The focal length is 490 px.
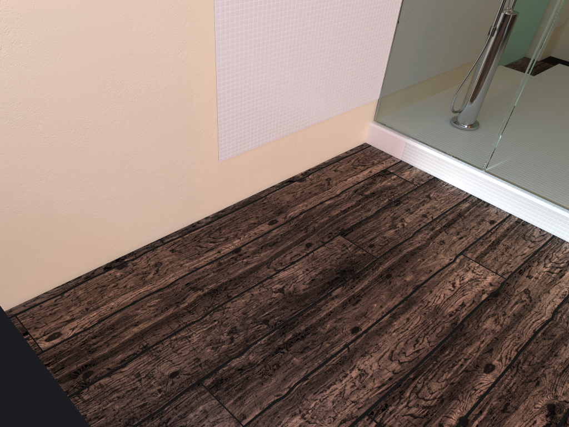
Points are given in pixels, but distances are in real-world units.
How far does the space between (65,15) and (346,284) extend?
128cm

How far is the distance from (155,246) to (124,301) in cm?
30

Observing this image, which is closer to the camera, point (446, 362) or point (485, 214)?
point (446, 362)

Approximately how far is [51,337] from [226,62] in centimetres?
112

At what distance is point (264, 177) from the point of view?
2305 millimetres

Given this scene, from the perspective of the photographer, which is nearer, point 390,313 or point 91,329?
point 91,329

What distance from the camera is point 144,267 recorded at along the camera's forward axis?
1.91 m

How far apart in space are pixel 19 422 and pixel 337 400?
1.11m

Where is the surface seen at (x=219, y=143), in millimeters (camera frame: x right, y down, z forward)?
(-260, -356, 1961)

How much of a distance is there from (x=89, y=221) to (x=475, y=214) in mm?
1687

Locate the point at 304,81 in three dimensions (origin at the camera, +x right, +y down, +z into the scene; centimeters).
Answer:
(9, -65, 212)

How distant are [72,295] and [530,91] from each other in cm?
198

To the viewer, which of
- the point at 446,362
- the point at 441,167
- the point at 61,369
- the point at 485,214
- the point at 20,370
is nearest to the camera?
the point at 20,370

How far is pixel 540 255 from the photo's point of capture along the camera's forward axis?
2.12 m

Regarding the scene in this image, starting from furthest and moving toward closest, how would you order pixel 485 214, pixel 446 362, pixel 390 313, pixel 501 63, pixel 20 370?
1. pixel 485 214
2. pixel 501 63
3. pixel 390 313
4. pixel 446 362
5. pixel 20 370

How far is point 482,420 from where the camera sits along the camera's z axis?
152 centimetres

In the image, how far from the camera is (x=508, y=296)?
1.92 m

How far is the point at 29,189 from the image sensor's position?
4.92 ft

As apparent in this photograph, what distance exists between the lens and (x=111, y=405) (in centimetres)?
148

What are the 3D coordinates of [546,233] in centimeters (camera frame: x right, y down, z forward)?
(119, 0, 224)

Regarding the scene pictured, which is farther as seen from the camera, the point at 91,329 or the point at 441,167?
the point at 441,167

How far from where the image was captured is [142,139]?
169 cm

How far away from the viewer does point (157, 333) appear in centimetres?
168
